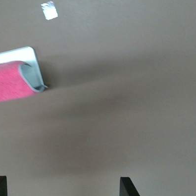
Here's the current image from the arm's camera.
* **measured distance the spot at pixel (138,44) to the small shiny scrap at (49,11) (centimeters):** 20.3
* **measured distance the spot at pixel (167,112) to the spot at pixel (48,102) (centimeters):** 29.2
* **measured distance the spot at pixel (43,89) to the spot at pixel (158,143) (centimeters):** 32.4
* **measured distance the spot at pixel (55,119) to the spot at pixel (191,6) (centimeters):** 38.4
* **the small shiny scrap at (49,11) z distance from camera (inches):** 15.9
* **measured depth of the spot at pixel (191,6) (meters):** 0.415
